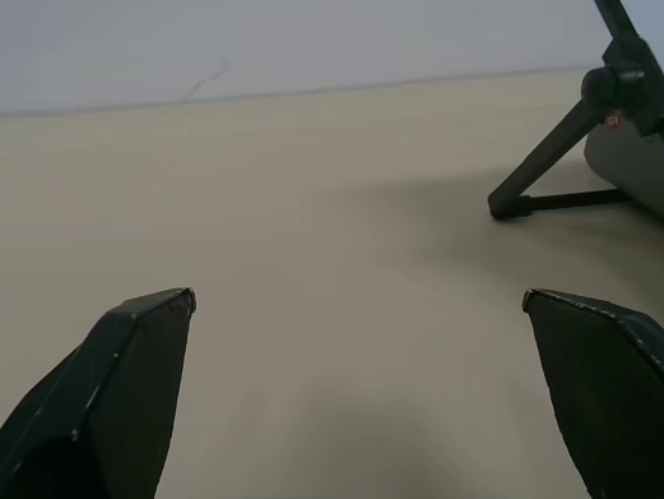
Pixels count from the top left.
| distance camera to the point at (425, 488) | 13.3 cm |
| depth of the point at (557, 313) | 9.2 cm |
| 3D distance between the point at (422, 268) and the point at (246, 58) | 35.1 cm |
| d(the point at (425, 488), the point at (557, 313)) | 7.0 cm |
| the point at (157, 452) z-depth | 7.6 cm |
| range to the point at (470, 245) | 25.3 cm |
